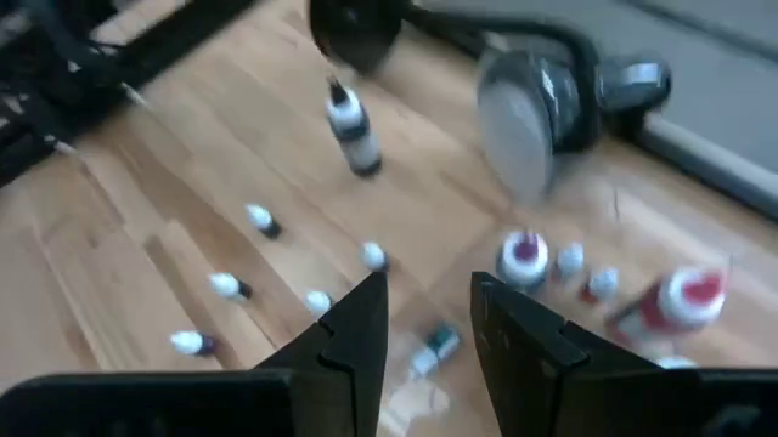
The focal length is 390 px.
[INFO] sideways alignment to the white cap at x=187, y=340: Left: 7.1 inches.
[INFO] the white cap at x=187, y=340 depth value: 12.7 inches.
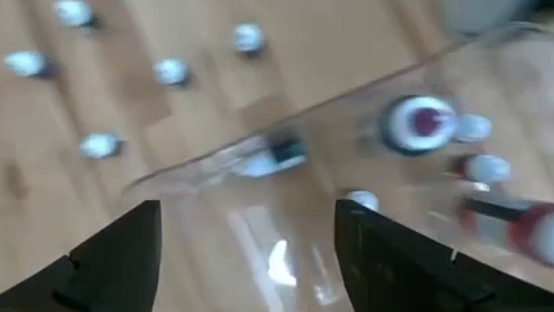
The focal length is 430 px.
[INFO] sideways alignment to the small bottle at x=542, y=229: Right: 6.2 inches.
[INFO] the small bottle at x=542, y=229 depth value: 8.6 inches.
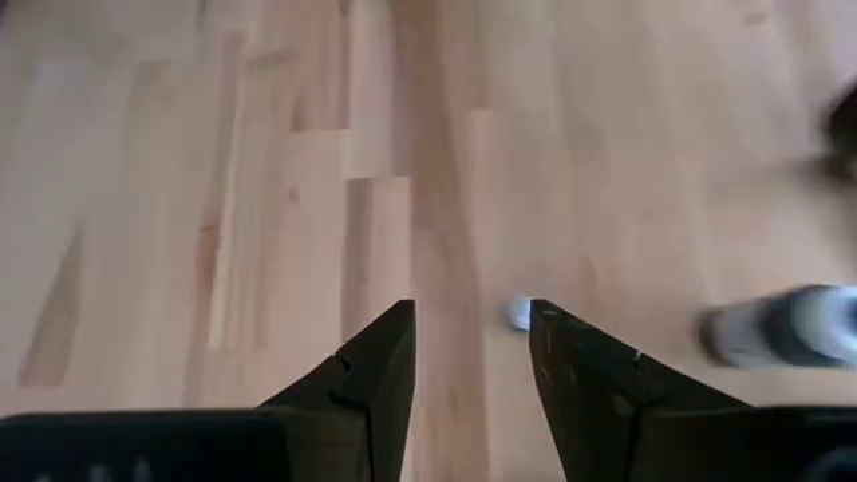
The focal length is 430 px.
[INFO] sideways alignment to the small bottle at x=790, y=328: Right: 5.3 inches.
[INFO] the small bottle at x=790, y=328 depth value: 6.9 inches.
